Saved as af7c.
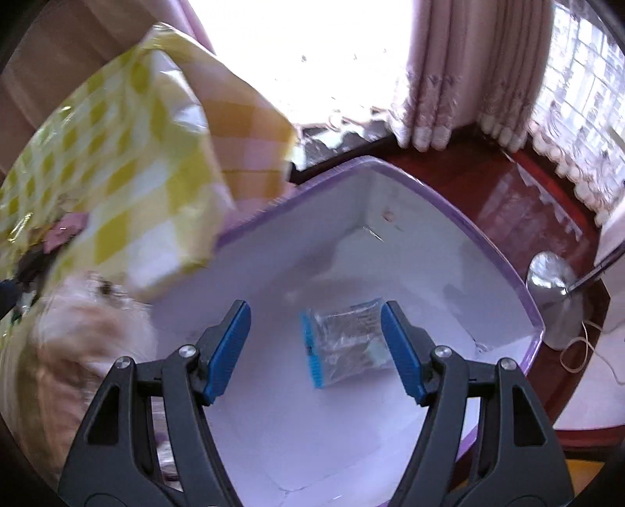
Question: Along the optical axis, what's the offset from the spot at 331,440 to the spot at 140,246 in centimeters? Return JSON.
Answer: {"answer_cm": -2.8}

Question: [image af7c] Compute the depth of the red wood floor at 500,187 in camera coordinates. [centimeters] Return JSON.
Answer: {"answer_cm": 97.8}

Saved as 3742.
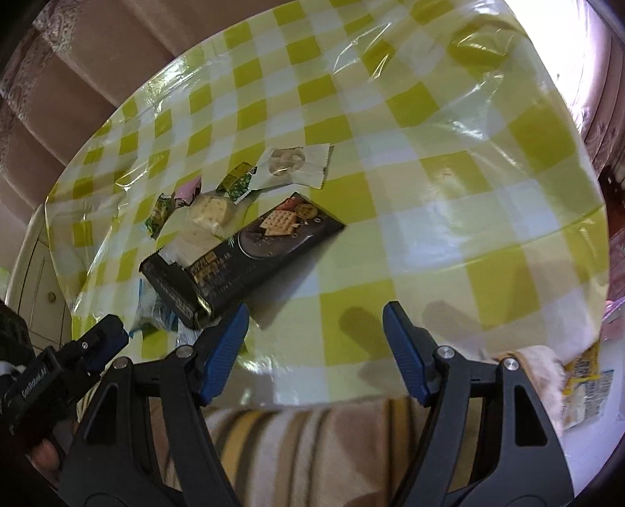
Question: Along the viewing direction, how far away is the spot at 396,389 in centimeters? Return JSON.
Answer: {"answer_cm": 13.3}

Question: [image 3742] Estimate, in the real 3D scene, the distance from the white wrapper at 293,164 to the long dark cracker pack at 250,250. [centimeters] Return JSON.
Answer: {"answer_cm": 11.4}

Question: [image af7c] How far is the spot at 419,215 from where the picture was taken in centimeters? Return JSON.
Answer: {"answer_cm": 25.0}

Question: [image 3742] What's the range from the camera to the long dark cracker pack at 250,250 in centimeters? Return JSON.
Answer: {"answer_cm": 18.2}

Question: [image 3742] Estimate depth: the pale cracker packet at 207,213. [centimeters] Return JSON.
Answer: {"answer_cm": 25.0}

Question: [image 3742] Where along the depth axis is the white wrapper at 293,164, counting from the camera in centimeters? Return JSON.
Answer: {"answer_cm": 24.6}

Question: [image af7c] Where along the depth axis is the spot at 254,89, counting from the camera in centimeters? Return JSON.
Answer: {"answer_cm": 30.5}

